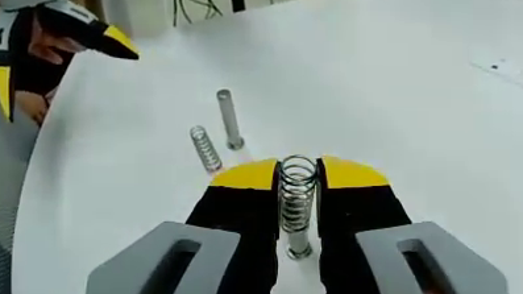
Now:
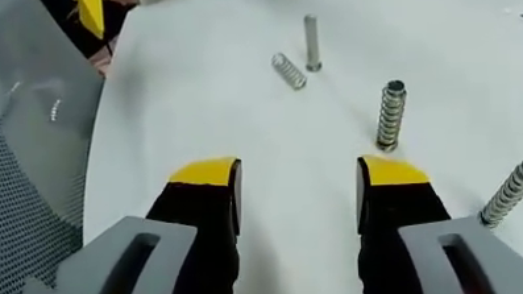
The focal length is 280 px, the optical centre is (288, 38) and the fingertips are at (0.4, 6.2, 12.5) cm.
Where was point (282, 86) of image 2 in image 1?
[200, 163]
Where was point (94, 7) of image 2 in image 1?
[1, 87]
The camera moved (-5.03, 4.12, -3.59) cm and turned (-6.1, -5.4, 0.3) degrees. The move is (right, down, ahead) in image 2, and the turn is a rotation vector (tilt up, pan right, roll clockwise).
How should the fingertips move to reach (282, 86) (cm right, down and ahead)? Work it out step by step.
Same point in image 1: (200, 163)
Lens distortion: too large to triangulate
Estimated depth ≈ 27.2 cm
Right of the camera = (x - centre x) * depth / focal length = (282 - 288) * 27.2 / 280 = -0.6 cm
Down from the camera = (y - centre y) * depth / focal length = (86 - 38) * 27.2 / 280 = 4.7 cm
From the fingertips = (right, down, depth) - fingertips = (-0.6, 4.7, 27.2) - (0.4, 6.2, 12.5) = (-1.0, -1.5, 14.7) cm
If I closed now, would that point be between the fingertips? no
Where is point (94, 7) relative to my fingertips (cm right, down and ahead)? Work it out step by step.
Same point in image 1: (1, 87)
Lens distortion: too large to triangulate
Estimated depth ≈ 18.3 cm
Right of the camera ≈ -15.5 cm
Down from the camera ≈ -2.5 cm
From the fingertips = (right, down, depth) - fingertips = (-15.5, -2.5, 18.3) - (0.4, 6.2, 12.5) = (-15.9, -8.7, 5.8) cm
If I closed now, would that point be between the fingertips? no
